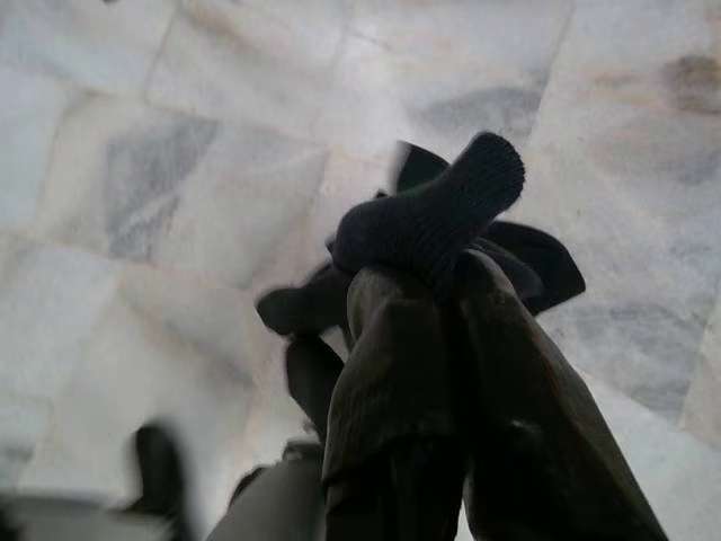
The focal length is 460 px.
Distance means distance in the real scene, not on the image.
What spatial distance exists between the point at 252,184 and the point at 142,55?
28.8 cm

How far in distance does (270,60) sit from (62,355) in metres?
0.549

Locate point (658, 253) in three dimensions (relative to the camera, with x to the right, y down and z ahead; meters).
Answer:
(0.435, -0.013, 0.670)

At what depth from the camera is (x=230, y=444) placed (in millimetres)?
640

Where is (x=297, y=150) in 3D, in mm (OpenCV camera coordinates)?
(-100, -170, 693)

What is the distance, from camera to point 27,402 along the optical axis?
66.3 cm

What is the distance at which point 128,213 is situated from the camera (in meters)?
0.691

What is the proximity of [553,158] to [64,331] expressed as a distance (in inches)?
30.67

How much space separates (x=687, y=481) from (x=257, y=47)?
2.941ft

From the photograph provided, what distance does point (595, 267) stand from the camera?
0.668 meters

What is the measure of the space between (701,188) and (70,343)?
3.187 feet

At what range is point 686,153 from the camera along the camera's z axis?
0.690m

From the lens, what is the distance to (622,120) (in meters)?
0.697

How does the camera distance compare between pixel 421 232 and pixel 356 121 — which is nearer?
pixel 421 232

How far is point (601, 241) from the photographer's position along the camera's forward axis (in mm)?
672

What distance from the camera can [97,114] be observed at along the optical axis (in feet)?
2.353

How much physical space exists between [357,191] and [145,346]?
38.8 centimetres

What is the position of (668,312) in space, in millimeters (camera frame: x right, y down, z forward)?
(442, 74, 657)

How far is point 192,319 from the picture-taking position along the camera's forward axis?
2.184 ft

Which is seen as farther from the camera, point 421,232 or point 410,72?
point 410,72

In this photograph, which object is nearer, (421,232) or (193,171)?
(421,232)
